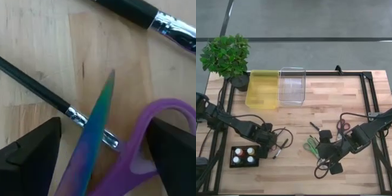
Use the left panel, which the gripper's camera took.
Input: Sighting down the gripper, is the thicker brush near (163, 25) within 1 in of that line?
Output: no
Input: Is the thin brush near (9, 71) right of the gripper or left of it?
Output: left
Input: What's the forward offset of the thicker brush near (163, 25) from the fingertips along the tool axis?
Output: 0.6 cm
